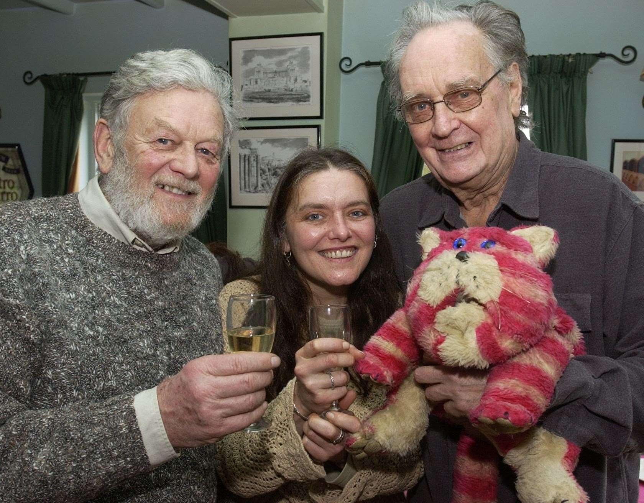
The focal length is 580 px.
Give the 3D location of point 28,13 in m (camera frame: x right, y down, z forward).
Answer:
(-3.05, -2.48, 6.07)

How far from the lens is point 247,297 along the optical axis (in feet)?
3.95

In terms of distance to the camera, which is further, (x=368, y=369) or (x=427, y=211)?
(x=427, y=211)

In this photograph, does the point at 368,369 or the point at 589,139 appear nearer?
the point at 368,369

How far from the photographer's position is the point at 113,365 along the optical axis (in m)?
1.32

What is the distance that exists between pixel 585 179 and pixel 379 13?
3756 millimetres

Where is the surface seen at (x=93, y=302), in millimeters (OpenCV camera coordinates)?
(-524, 116, 1336)

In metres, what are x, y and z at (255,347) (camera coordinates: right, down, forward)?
(-0.14, 0.20, 1.19)

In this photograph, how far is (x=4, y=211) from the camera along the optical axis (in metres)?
1.31

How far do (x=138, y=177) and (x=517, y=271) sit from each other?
93 centimetres

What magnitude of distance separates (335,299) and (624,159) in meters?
3.55

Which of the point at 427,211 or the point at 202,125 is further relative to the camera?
the point at 427,211

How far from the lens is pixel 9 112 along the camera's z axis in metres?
6.11

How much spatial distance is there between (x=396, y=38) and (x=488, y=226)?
2.01ft

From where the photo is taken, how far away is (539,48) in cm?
453

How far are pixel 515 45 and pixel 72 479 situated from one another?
1510 mm

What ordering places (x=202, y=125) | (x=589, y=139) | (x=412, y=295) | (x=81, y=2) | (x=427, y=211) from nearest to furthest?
1. (x=412, y=295)
2. (x=202, y=125)
3. (x=427, y=211)
4. (x=589, y=139)
5. (x=81, y=2)

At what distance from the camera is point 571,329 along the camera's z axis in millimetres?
1271

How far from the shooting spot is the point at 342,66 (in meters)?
4.88

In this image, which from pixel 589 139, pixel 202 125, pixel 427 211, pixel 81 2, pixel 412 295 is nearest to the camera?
pixel 412 295

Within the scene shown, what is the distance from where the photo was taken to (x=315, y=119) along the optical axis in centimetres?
451

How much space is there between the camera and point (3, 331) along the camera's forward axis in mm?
1152

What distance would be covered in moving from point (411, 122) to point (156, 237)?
2.50 feet
